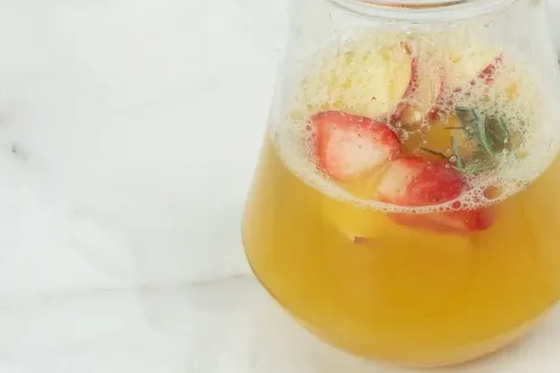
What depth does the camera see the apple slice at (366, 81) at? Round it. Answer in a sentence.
The camera's distance to the apple slice at (366, 81) comes out to 69 cm.
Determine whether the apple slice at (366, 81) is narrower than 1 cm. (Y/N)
N
